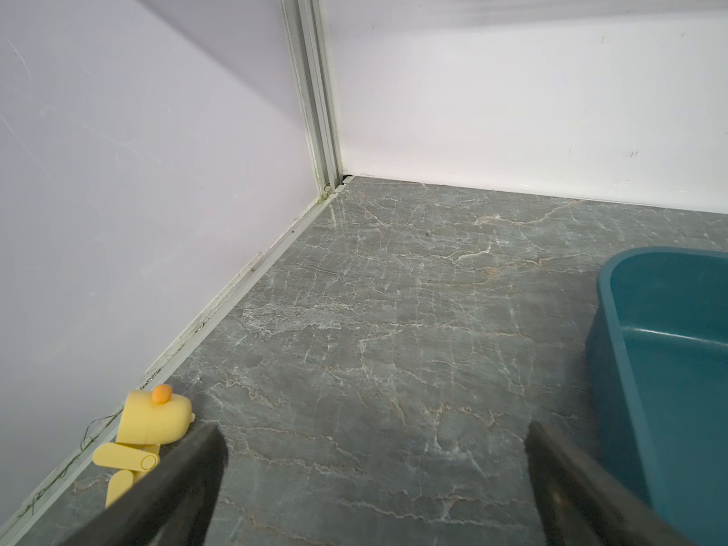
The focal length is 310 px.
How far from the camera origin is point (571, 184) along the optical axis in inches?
15.47

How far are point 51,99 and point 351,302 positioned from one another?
0.813 ft

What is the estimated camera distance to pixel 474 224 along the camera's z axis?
0.35 metres

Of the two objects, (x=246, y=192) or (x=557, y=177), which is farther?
(x=557, y=177)

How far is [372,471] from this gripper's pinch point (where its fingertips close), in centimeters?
10.7

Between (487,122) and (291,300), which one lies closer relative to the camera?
(291,300)

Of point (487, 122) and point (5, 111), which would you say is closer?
point (5, 111)

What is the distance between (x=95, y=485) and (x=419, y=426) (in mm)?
206

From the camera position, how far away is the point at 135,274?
269mm

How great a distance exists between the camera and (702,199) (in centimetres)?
34.6

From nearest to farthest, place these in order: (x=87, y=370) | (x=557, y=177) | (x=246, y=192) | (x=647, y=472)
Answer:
1. (x=647, y=472)
2. (x=87, y=370)
3. (x=246, y=192)
4. (x=557, y=177)

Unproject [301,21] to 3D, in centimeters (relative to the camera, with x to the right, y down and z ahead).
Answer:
(-7.9, -30.2, 39.0)

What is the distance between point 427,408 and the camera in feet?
0.67

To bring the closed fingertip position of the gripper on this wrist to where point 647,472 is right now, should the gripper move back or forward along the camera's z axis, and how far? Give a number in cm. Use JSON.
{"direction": "forward", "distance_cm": 1.7}

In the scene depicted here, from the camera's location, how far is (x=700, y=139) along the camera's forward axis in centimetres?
31.8

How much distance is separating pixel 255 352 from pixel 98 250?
0.460ft

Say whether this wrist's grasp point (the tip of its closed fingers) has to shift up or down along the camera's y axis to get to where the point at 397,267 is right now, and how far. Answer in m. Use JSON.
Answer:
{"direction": "up", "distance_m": 0.055}

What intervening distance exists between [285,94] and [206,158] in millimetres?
152

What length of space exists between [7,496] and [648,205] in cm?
62.0

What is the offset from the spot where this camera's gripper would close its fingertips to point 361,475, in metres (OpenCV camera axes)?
(-0.002, 0.062, 0.087)

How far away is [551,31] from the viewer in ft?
1.05

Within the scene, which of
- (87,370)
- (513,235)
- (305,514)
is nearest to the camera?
(305,514)

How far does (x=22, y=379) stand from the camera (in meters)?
0.21

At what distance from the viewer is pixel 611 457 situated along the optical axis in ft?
0.50

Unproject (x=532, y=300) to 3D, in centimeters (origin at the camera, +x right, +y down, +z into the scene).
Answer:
(14.3, 2.2, 25.8)

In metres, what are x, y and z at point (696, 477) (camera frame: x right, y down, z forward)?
(0.173, 0.100, 0.158)

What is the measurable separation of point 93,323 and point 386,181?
0.36 meters
